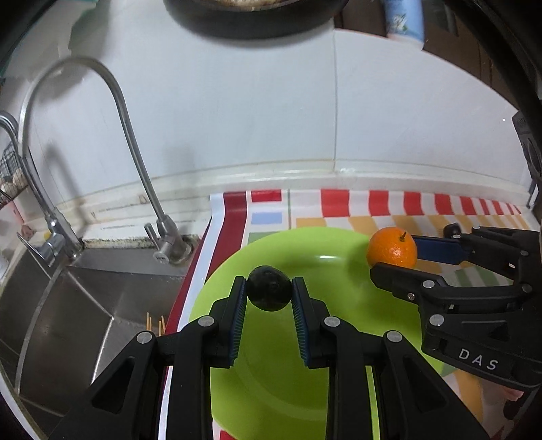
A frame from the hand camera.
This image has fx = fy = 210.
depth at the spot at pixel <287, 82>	20 centimeters.
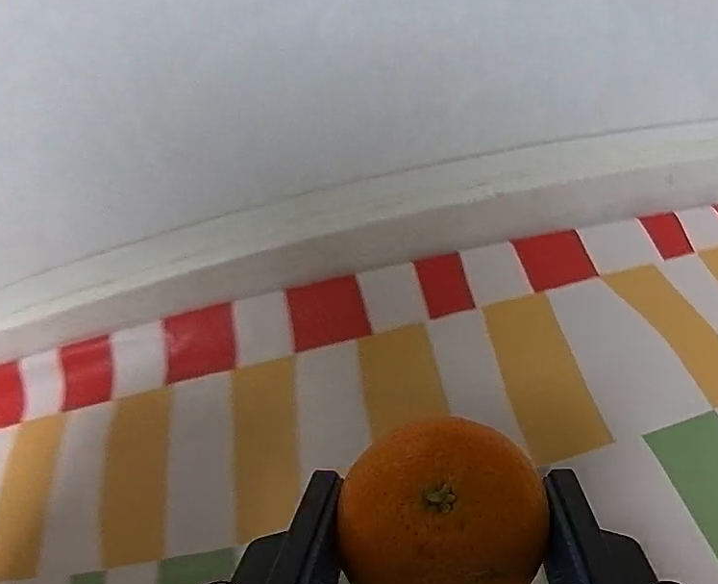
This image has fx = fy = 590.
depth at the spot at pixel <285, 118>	30 centimeters.
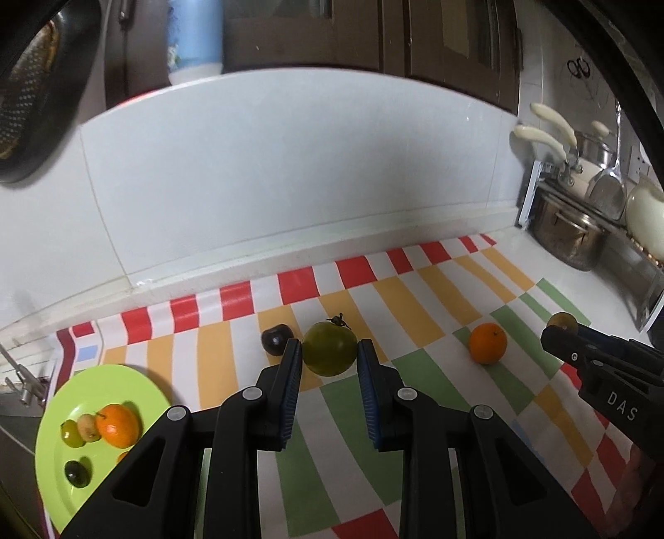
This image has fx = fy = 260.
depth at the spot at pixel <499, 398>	18 centimeters.
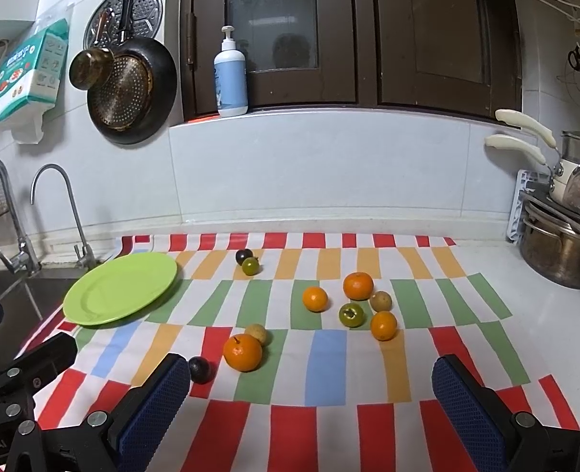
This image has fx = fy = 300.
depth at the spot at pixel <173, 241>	60 centimeters.
